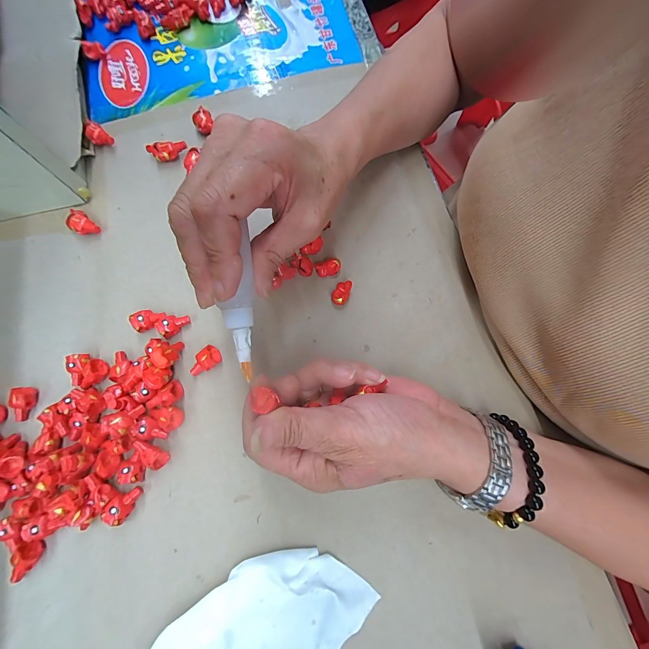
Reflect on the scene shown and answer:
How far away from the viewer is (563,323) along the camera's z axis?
184mm

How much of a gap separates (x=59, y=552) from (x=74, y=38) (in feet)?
1.595

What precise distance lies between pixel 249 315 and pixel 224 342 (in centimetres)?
8.7

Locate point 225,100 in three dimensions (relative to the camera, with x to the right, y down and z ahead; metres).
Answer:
(-0.102, -0.232, 0.314)

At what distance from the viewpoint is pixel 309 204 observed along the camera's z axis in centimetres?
16.6

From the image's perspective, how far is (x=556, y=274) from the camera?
18.4 centimetres

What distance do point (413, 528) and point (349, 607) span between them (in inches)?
2.43

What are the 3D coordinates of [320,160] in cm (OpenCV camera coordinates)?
(-0.2, -9.1, 16.9)

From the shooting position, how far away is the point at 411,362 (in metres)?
0.241

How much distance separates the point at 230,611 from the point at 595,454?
0.864 ft

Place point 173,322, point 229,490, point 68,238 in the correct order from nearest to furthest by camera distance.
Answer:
point 229,490 → point 173,322 → point 68,238

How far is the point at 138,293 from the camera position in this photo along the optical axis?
26.3 cm

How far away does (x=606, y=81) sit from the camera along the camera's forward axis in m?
0.149

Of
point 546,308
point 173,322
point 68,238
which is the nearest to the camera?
point 546,308

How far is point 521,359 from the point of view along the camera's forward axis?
22.0 cm

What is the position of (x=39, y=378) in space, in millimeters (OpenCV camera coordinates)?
(-232, 44, 248)

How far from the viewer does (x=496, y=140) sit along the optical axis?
205mm

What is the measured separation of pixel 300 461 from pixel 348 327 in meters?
0.116

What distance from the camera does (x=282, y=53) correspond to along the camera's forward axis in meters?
0.328

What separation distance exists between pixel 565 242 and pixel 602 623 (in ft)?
0.822

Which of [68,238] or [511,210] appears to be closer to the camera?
[511,210]

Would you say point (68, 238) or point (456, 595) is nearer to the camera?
point (456, 595)

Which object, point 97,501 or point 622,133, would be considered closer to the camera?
point 622,133
